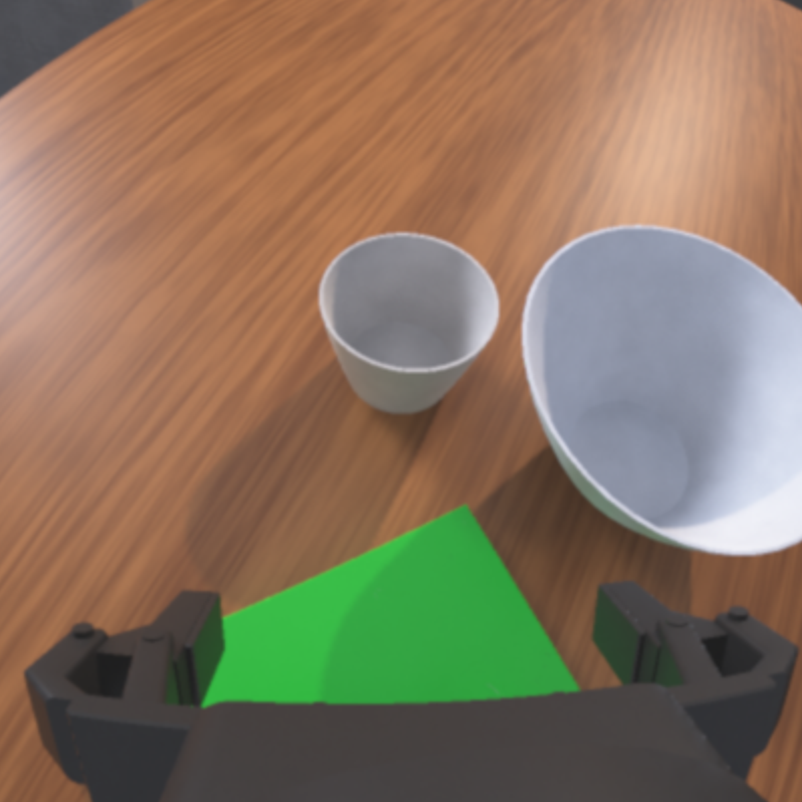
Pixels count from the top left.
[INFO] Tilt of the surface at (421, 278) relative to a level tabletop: 77 deg
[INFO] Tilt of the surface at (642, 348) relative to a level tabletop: 60 deg
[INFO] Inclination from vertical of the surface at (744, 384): 29 deg
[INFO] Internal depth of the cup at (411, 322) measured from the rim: 0.05 m
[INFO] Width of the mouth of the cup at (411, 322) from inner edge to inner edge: 0.07 m
